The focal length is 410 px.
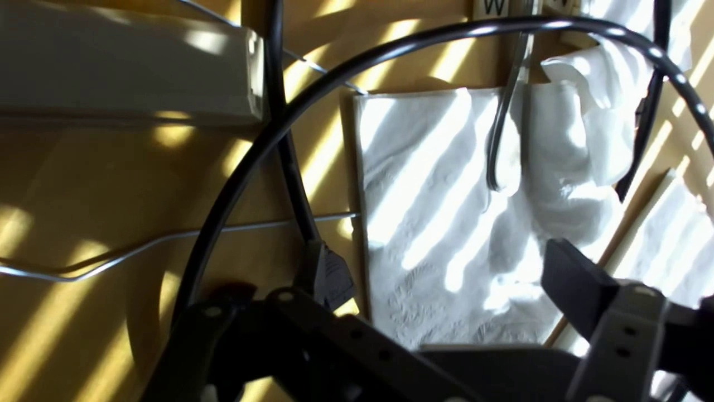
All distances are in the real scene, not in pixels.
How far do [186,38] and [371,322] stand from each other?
0.152m

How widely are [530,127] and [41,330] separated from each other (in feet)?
0.817

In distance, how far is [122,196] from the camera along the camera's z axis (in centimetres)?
16.8

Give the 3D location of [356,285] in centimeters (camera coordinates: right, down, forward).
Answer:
(-0.2, 4.1, 20.7)

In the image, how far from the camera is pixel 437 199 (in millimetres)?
214

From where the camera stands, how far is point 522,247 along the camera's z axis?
0.236 m

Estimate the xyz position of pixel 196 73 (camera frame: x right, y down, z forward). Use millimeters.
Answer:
(-55, -44, 138)

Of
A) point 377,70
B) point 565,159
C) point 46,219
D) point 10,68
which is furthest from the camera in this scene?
point 565,159

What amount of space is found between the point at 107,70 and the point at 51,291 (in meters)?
0.098

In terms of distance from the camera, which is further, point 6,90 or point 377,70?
point 377,70

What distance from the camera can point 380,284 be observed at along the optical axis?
0.687 ft

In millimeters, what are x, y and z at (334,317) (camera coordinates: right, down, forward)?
(-6, 27, 99)

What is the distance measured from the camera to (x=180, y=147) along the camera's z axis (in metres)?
0.172

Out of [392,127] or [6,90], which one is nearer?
[6,90]

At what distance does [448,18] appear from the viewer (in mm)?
197

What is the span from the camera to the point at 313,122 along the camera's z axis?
18.9 cm

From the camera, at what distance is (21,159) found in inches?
6.07

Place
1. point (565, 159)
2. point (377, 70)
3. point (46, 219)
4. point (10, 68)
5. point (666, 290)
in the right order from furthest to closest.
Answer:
1. point (666, 290)
2. point (565, 159)
3. point (377, 70)
4. point (46, 219)
5. point (10, 68)

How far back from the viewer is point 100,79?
12.4cm

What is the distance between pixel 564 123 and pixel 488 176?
4.7 centimetres

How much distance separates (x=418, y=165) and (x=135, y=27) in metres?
0.132

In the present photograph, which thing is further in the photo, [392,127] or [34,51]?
[392,127]

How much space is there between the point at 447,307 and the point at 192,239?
13.4 cm
